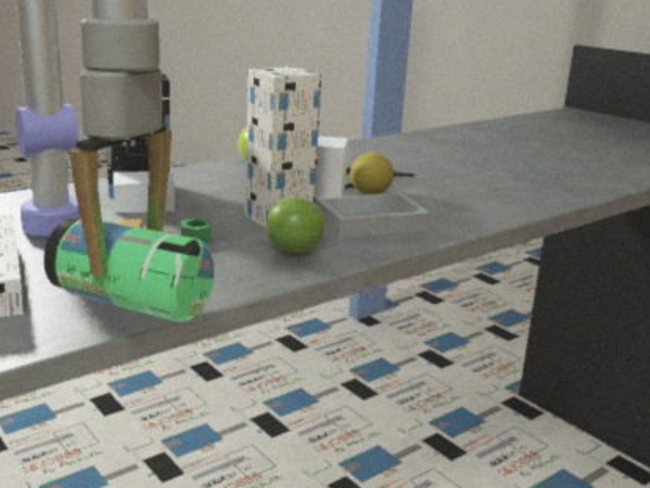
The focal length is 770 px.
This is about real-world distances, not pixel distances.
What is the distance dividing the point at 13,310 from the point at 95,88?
0.896 ft

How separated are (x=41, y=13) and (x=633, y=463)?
180.9 centimetres

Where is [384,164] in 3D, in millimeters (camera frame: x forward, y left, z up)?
(1167, -90, 121)

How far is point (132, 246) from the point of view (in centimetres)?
66.1

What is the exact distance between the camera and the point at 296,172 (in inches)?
40.24

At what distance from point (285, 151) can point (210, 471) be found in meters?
1.125

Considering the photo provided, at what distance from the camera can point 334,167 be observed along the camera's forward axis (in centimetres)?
111.6

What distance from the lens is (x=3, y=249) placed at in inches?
31.86

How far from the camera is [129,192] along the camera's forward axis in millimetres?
1051

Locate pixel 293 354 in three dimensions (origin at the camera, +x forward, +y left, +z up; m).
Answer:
(2.428, 0.101, -0.347)

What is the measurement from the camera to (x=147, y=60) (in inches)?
24.32

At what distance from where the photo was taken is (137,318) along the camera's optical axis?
76.8 centimetres

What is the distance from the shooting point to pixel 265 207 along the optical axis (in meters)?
1.026
